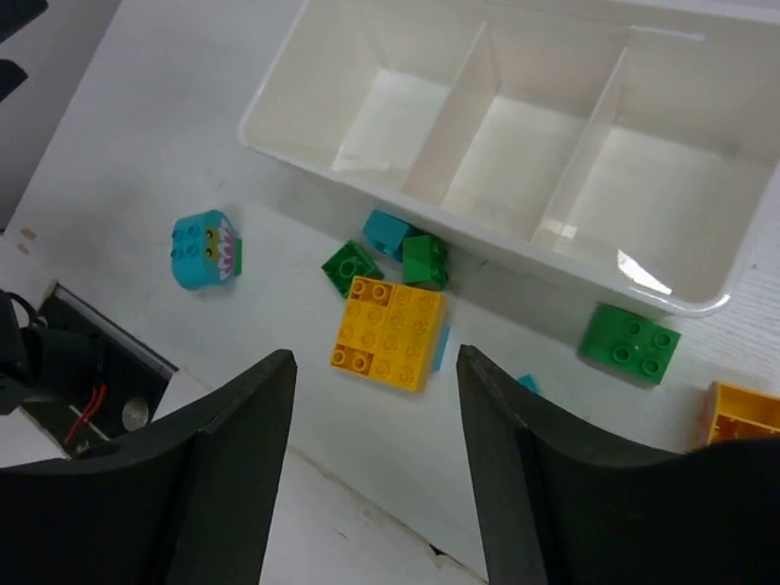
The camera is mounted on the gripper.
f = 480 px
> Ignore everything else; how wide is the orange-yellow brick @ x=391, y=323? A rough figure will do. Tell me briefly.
For the orange-yellow brick @ x=391, y=323, the width is 65 millimetres.
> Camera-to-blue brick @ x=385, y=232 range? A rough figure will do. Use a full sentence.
The distance between the lens and the blue brick @ x=385, y=232 is 333 millimetres.
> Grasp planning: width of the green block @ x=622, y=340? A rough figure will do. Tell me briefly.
The green block @ x=622, y=340 has a width of 32 millimetres.
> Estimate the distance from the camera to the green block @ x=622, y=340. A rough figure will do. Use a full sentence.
The photo places the green block @ x=622, y=340 at a depth of 274 millimetres.
